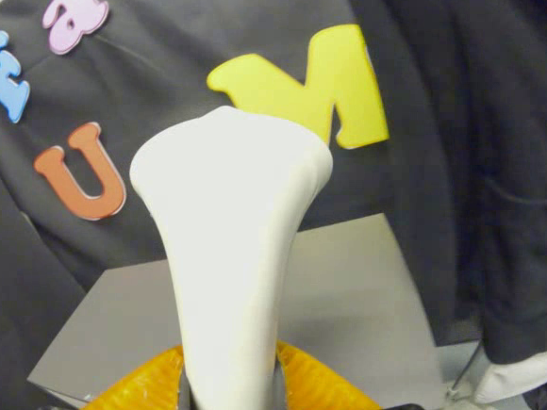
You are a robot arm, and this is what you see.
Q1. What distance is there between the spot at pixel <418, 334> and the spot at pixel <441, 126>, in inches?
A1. Roughly 9.0 in.

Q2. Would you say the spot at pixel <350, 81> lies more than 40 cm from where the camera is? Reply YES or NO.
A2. YES

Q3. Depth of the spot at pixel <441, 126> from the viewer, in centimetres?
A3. Approximately 21.0 cm.

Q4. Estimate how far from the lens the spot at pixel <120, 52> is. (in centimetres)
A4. Roughly 54.4 cm.

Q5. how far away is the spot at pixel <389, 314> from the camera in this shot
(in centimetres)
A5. That's 30.1 cm.

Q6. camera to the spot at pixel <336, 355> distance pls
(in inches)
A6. Close to 10.5 in.

